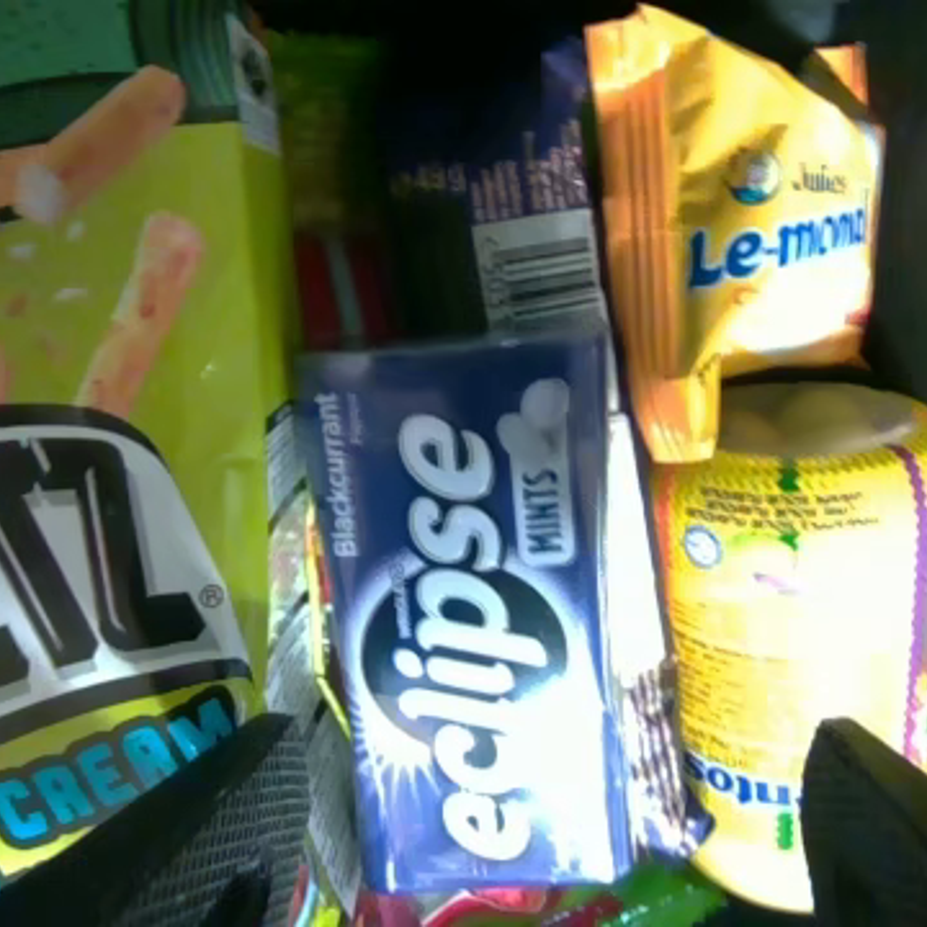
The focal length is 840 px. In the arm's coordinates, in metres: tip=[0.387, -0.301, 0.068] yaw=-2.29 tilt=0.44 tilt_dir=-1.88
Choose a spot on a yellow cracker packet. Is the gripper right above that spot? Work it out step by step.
Yellow cracker packet: at (742, 153)
Going straight down, the gripper lands at: (505, 711)
Offset right in the image ≈ 0.043 m
Offset up in the image ≈ 0.069 m
Image right, in the arm's axes = (cos(yaw), sin(yaw)) = (cos(-2.29), sin(-2.29)) = (-0.659, -0.752)
Image up, in the arm's axes = (-sin(yaw), cos(yaw)) = (0.752, -0.659)
Move = offset right × image right + offset up × image up = 0.043 × (-0.659, -0.752) + 0.069 × (0.752, -0.659) = (0.024, -0.078) m
Goal = tip + move = (0.387, -0.301) + (0.024, -0.078) = (0.411, -0.379) m
Distance to move = √(0.024² + (-0.078)²) = 0.082 m
Lined up (within 0.02 m)? 0.082 ≥ 0.02, so no
